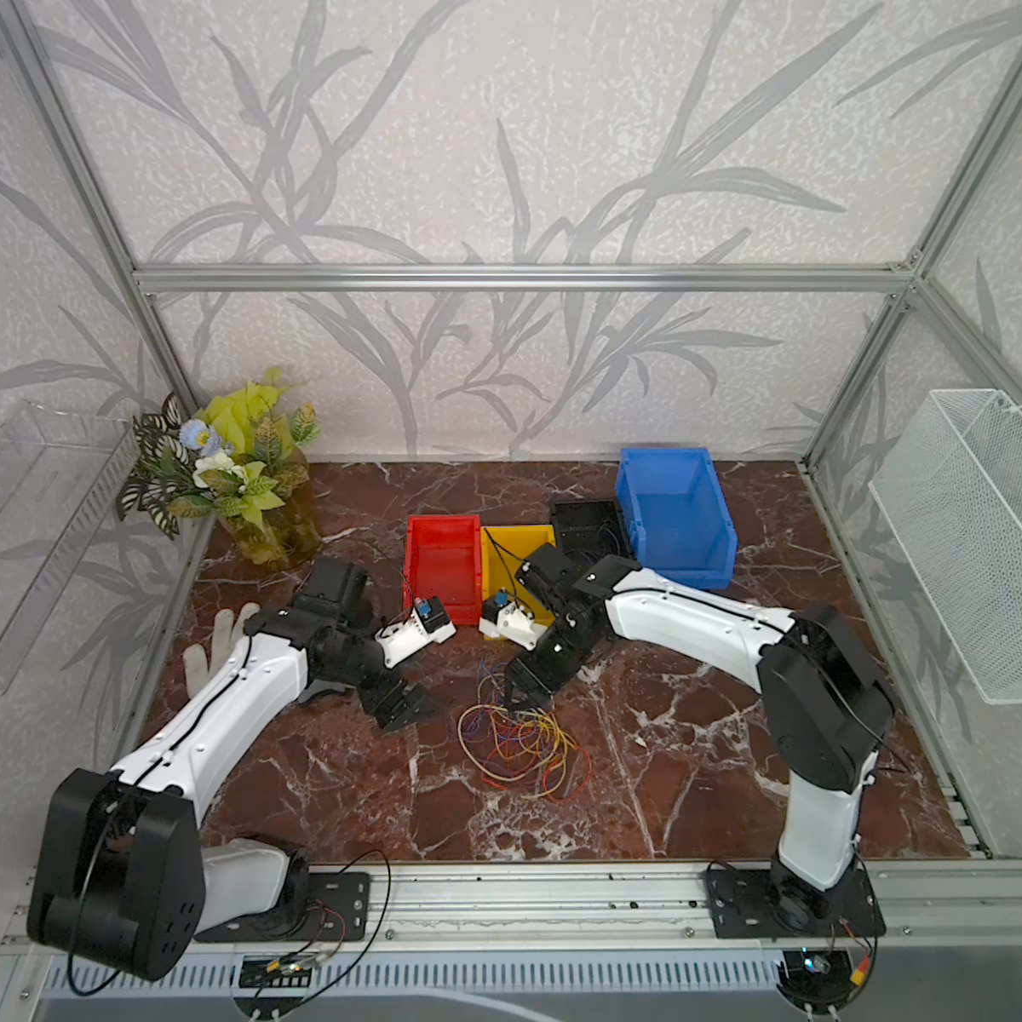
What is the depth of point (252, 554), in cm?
105.5
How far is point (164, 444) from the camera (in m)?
0.908
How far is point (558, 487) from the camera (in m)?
1.189
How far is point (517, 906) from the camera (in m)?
0.766
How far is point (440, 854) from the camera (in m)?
0.791
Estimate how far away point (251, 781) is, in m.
0.851
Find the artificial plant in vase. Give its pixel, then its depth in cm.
(235, 459), 91.4 cm
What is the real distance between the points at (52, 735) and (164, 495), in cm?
34.1
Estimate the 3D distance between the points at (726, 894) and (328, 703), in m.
0.576
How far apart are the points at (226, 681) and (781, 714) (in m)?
0.455
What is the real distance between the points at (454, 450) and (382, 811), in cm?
68.2
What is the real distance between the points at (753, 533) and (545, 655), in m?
0.551
